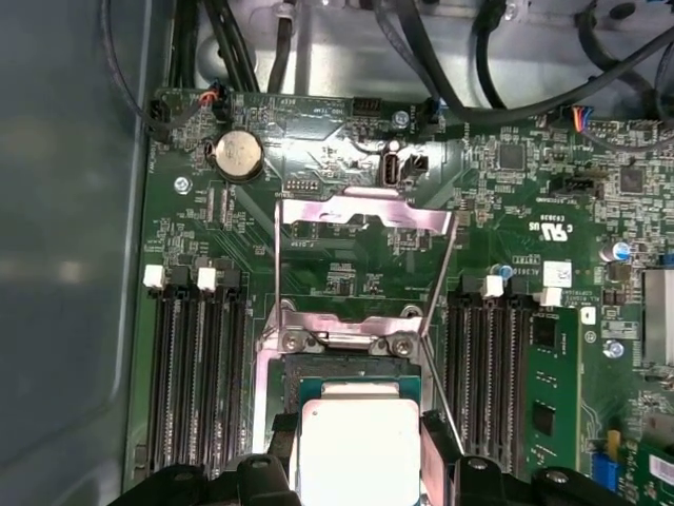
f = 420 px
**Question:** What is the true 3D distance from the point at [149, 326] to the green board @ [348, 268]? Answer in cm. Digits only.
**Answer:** 8.7

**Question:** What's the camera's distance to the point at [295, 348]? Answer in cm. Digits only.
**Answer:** 17.4

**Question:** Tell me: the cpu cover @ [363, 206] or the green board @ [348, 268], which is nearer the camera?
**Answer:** cpu cover

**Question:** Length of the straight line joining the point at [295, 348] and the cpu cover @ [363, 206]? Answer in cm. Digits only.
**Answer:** 7.1

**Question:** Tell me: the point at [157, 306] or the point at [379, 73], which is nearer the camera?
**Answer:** point at [157, 306]

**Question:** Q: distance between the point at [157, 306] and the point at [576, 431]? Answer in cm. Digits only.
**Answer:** 17.0

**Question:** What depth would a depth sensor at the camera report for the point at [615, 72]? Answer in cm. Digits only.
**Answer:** 17.9

